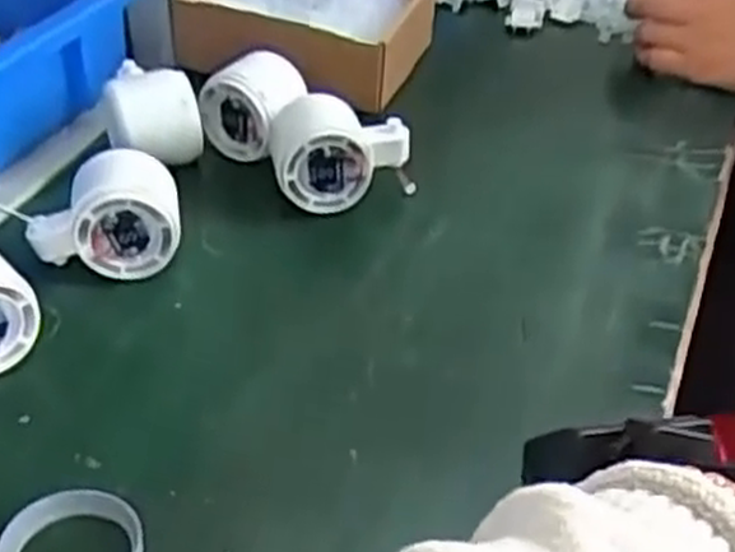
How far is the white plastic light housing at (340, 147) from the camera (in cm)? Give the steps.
Edge pixels: (268, 152), (410, 152)
True size ≈ 8.9 cm
Size in the image = 410 − 268 = 142 px
Focal length ≈ 980 px
Depth = focal length × true size / size in the image = 980 × 8.9 / 142 = 61.4 cm
